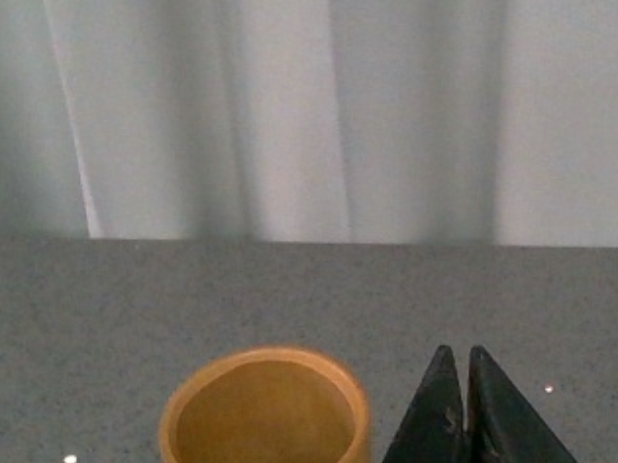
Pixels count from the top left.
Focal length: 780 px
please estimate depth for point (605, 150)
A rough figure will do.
approx. 0.56 meters
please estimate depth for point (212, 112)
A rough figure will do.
approx. 0.62 meters
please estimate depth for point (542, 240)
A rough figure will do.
approx. 0.62 meters
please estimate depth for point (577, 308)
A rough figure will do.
approx. 0.54 meters
